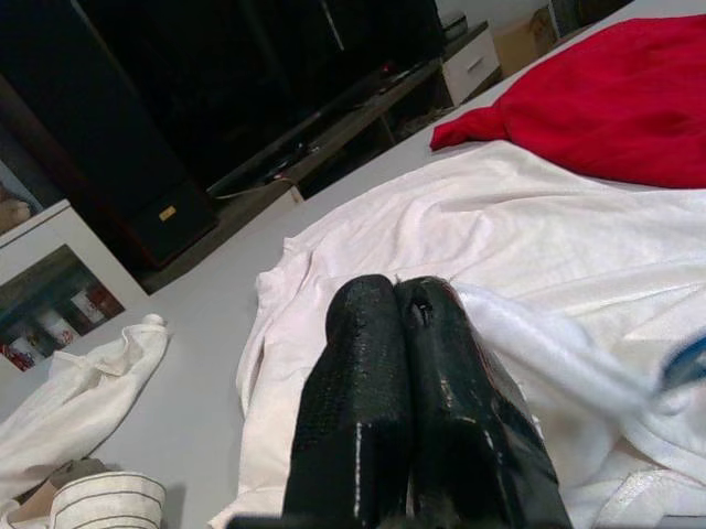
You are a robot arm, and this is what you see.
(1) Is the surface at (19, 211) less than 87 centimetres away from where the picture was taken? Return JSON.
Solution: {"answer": false}
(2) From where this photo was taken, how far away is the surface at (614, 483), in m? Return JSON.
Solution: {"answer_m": 0.173}
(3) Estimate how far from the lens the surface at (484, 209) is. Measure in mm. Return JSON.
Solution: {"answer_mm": 430}
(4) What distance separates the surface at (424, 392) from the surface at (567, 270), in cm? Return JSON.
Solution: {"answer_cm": 27.9}
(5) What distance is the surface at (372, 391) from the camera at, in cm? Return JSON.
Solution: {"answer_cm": 6.1}
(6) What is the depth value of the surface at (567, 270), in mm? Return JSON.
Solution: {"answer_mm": 307}
